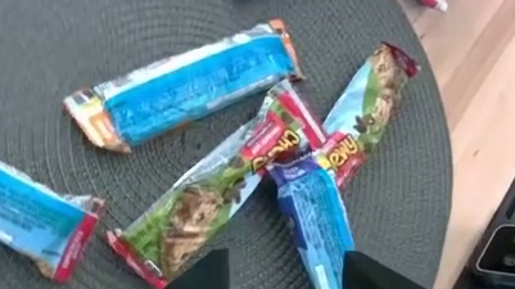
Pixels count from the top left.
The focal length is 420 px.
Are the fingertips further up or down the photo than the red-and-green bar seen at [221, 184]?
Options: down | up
down
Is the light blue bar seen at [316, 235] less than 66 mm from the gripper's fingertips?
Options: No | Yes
No
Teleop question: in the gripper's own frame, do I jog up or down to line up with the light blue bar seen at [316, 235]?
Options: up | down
down
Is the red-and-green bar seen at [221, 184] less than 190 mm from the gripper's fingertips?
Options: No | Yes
Yes
